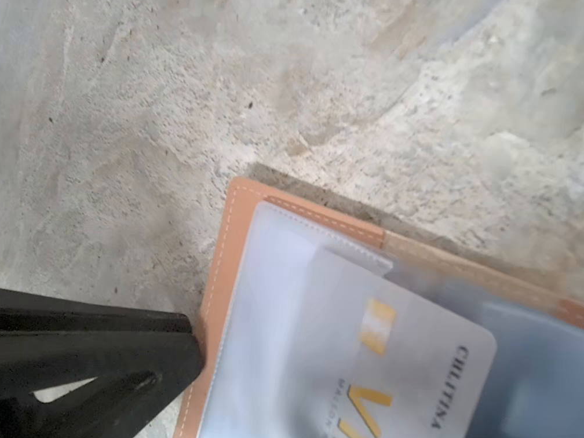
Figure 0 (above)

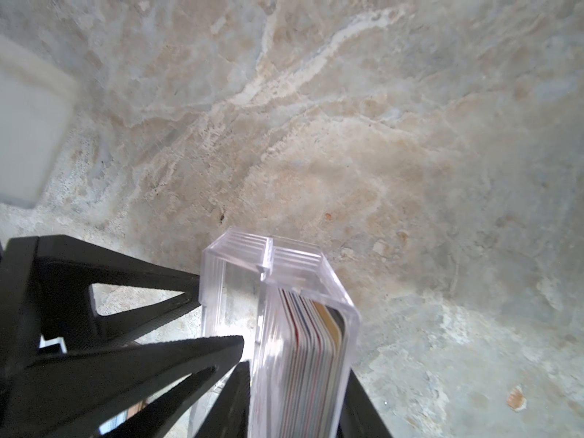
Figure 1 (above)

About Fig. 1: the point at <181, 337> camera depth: 169 millimeters
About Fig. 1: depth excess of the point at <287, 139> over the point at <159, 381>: 61 millimeters
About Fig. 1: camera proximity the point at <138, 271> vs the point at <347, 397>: the point at <347, 397>
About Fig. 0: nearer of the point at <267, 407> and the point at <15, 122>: the point at <267, 407>
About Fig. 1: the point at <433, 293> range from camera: 122 millimeters
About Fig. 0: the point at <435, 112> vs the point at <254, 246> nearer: the point at <435, 112>
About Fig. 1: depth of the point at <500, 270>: 114 millimeters
